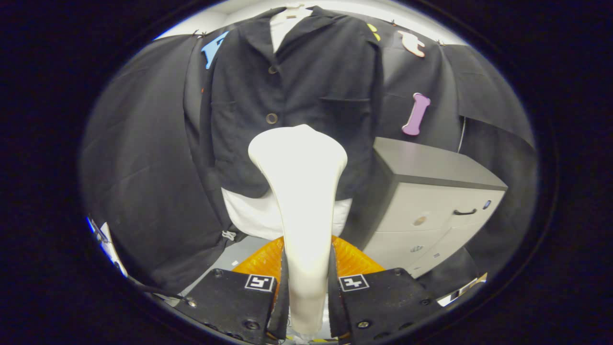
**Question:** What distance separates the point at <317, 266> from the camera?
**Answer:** Approximately 0.092 m.

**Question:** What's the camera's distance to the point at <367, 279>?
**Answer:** Approximately 0.062 m.

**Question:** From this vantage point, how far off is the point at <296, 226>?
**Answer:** Approximately 0.108 m.

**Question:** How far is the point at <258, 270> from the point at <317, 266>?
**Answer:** Approximately 0.040 m.

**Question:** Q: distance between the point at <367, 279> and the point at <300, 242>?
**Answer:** Approximately 0.055 m.

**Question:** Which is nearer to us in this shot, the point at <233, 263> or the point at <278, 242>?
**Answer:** The point at <278, 242>.

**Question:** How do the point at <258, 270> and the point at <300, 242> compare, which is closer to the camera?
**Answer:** The point at <258, 270>.

